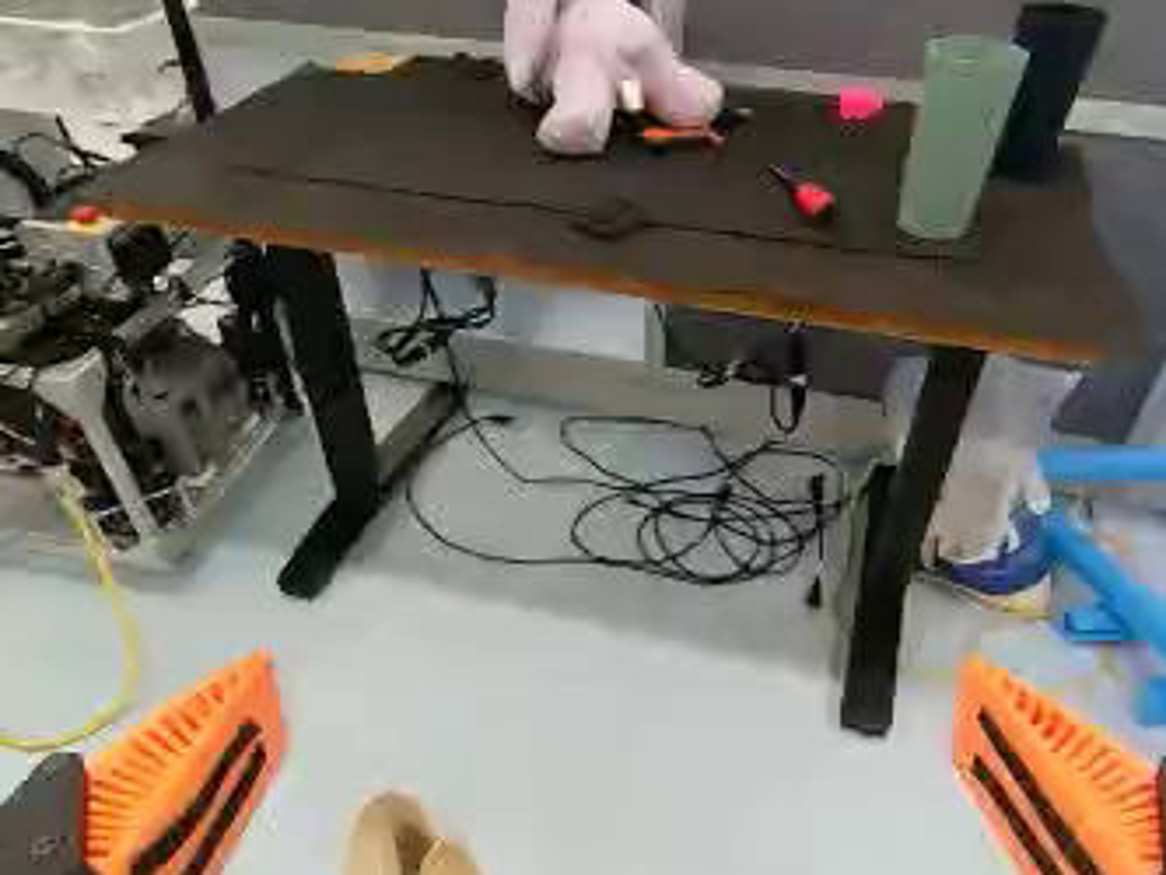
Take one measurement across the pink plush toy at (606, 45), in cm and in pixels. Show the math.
Physical size ≈ 20.0 cm
Opposite edges: (522, 96), (657, 15)
Size in the image = √((657 − 522)² + (96 − 15)²) = 157 px
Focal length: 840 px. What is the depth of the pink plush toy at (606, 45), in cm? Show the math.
Distance from the camera = focal length × physical size ÷ size in the image = 840 × 20.0 ÷ 157 = 107.0 cm
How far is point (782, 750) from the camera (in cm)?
114.0
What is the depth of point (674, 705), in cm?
118.9
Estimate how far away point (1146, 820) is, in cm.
13.1
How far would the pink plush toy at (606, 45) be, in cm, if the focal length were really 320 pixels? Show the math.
Distance from the camera = focal length × physical size ÷ size in the image = 320 × 20.0 ÷ 157 = 40.8 cm
